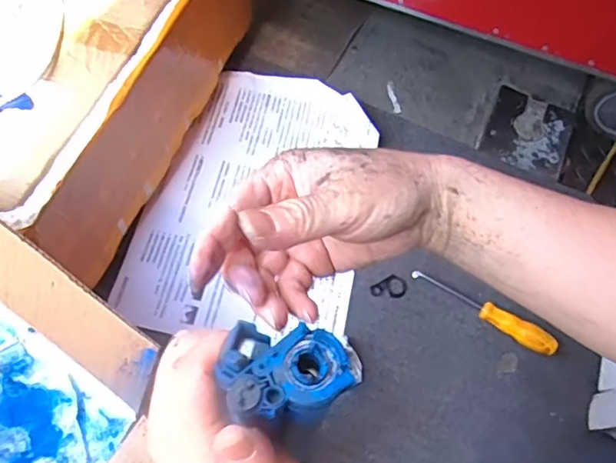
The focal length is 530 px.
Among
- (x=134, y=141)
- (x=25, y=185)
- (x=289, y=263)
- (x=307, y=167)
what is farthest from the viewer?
(x=134, y=141)

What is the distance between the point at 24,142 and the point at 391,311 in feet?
1.575

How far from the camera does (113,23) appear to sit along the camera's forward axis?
2.116 feet

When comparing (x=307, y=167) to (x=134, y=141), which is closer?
(x=307, y=167)

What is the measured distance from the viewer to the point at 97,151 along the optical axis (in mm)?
572

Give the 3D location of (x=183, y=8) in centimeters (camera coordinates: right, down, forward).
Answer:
(-15.2, -27.4, 65.0)

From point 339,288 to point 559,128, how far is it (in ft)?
1.537

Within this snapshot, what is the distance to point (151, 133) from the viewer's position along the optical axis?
66.2 centimetres

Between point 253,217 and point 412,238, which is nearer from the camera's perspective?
point 253,217

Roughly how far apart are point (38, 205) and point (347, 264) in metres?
0.355

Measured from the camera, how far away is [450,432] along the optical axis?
636 millimetres

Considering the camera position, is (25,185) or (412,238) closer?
(412,238)

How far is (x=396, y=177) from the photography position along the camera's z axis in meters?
0.268

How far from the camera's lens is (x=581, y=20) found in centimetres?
101.7

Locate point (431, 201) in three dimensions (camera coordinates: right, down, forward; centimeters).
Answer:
(6.6, -1.6, 28.5)

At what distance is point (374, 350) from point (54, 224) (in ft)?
1.319

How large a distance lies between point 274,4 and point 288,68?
0.415ft

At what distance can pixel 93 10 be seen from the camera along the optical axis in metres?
0.654

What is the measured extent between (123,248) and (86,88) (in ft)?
0.650

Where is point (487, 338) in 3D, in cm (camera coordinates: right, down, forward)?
(23.6, 14.1, 69.7)

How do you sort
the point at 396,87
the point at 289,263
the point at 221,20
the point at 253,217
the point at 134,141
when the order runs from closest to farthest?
the point at 253,217, the point at 289,263, the point at 134,141, the point at 221,20, the point at 396,87

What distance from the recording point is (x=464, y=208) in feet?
0.954

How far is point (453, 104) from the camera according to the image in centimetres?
87.0
